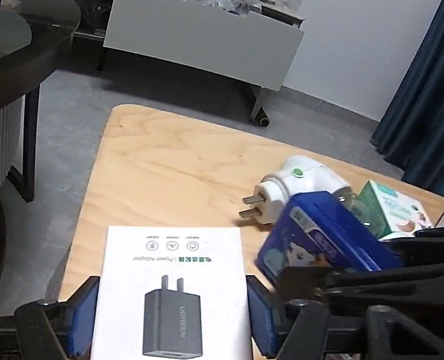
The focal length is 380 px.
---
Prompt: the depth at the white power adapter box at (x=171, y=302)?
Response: 11.8 centimeters

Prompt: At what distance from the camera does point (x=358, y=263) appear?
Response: 17.7 centimeters

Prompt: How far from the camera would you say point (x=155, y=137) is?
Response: 35.7 centimeters

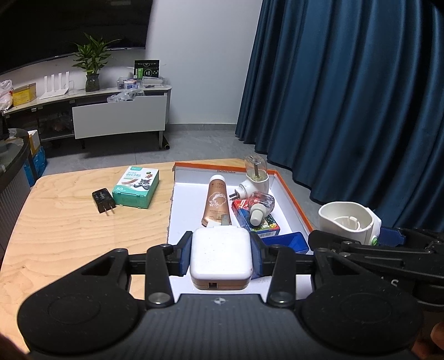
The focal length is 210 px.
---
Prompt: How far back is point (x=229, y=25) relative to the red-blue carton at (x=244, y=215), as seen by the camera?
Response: 98.1 centimeters

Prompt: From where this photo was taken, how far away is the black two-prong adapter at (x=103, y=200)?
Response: 34.0 centimeters

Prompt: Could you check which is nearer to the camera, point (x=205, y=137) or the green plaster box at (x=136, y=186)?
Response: the green plaster box at (x=136, y=186)

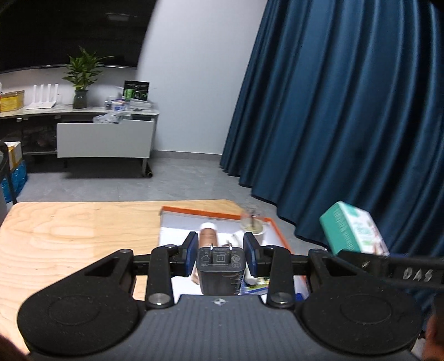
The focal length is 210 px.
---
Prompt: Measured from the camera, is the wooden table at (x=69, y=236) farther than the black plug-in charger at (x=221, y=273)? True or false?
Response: true

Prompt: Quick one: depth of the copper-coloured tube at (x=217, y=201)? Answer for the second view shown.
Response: 38.6 centimeters

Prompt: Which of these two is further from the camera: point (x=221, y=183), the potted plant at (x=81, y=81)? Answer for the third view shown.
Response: point (x=221, y=183)

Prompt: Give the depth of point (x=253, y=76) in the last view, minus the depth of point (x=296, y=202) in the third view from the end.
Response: 132.3 centimeters

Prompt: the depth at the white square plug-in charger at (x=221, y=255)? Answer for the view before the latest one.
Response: 12.2 centimeters

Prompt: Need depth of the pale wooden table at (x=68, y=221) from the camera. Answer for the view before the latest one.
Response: 30.4 centimeters

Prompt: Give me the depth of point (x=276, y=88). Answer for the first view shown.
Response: 127.1 centimeters

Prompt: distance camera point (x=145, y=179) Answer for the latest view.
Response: 139.1 centimeters

